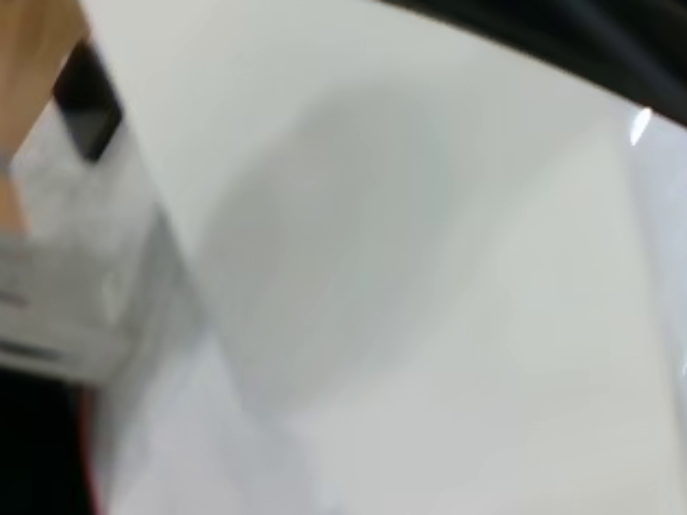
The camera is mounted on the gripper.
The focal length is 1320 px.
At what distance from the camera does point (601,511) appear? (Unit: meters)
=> 0.362 m.
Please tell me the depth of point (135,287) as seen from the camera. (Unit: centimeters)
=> 119.8 cm.
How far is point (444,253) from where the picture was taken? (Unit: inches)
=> 17.0 in.
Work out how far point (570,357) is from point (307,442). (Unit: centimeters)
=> 11.8 cm.
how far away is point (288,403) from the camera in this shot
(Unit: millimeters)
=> 476 mm.
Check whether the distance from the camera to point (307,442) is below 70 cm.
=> Yep.
